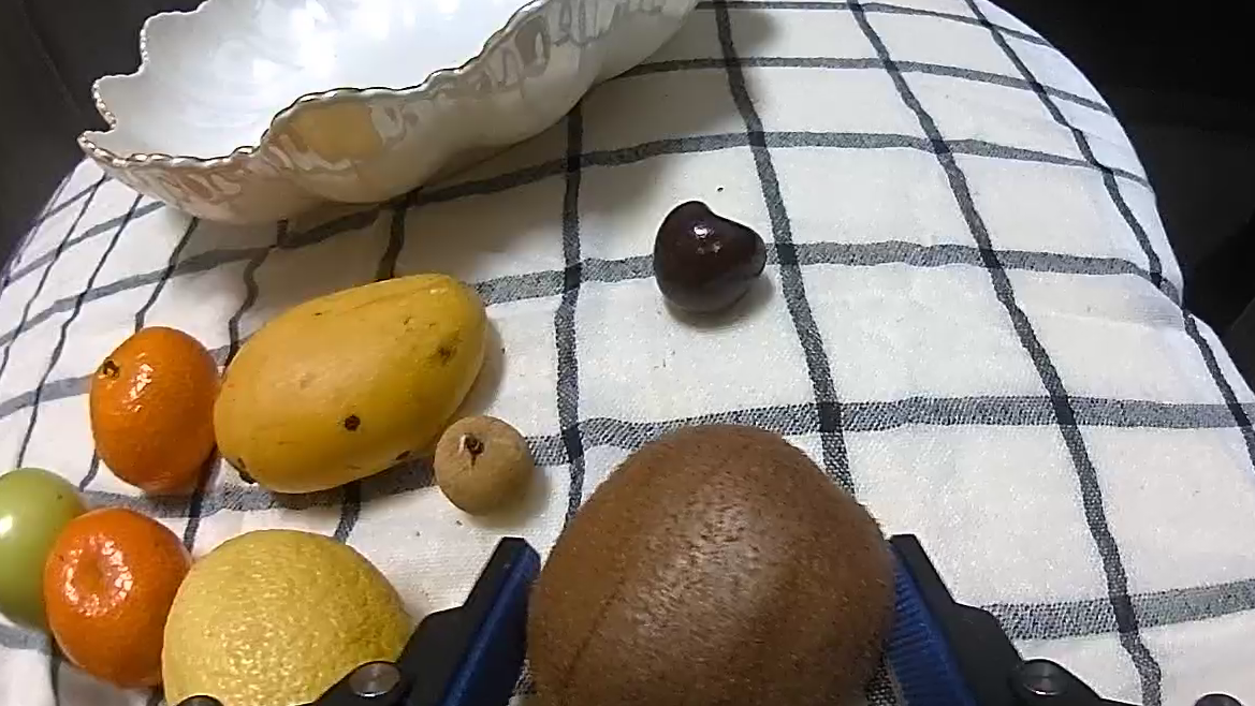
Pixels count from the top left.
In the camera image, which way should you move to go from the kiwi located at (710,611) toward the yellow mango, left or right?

Left.

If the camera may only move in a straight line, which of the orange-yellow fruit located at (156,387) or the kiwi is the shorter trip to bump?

The kiwi.

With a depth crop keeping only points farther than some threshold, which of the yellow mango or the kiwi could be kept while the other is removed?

The yellow mango.

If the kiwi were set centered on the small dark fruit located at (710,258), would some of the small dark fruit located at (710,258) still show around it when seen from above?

No.

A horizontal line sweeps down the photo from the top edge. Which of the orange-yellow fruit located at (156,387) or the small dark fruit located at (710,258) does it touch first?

The small dark fruit.

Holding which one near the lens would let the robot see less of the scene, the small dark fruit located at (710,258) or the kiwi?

The kiwi.

